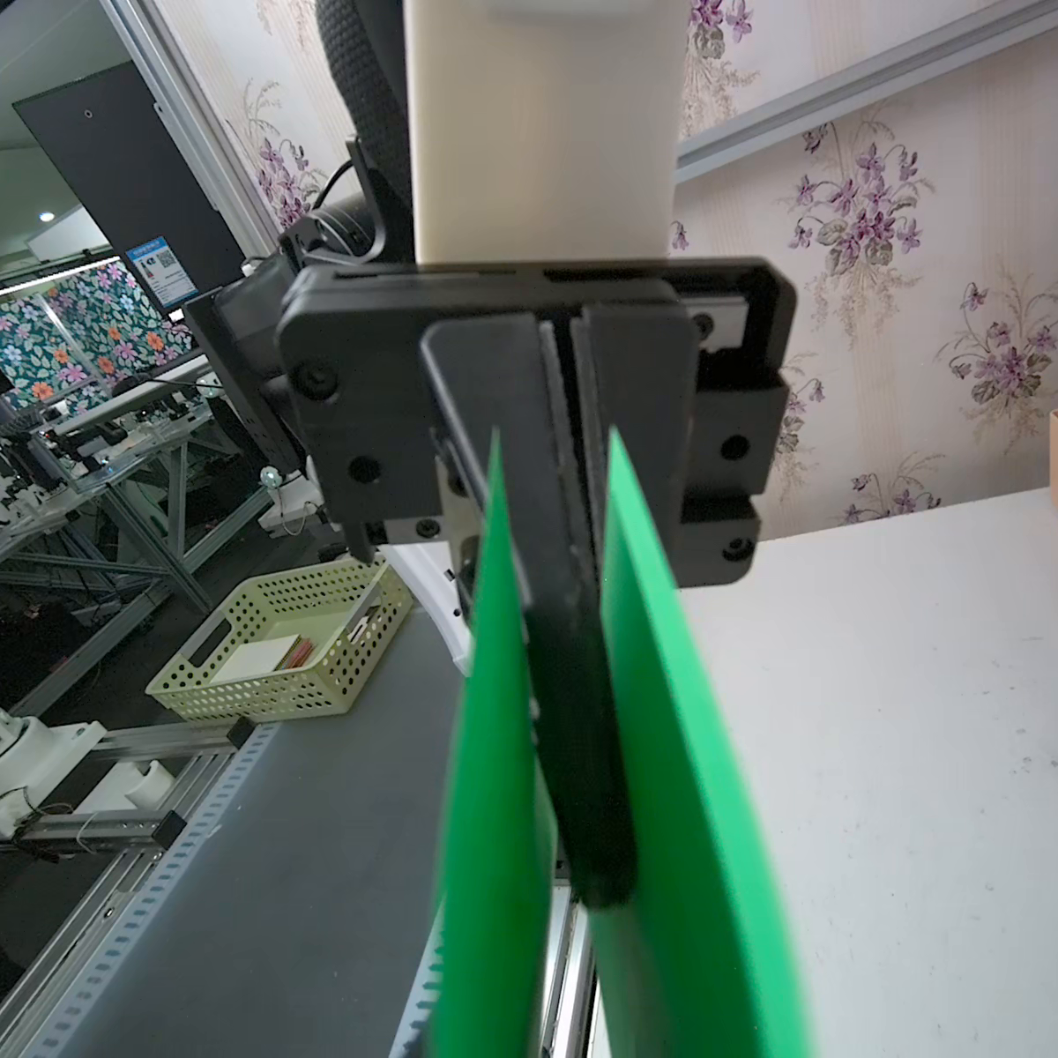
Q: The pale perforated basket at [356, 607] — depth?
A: 75 centimeters.
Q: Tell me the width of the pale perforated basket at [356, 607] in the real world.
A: 32 centimeters.
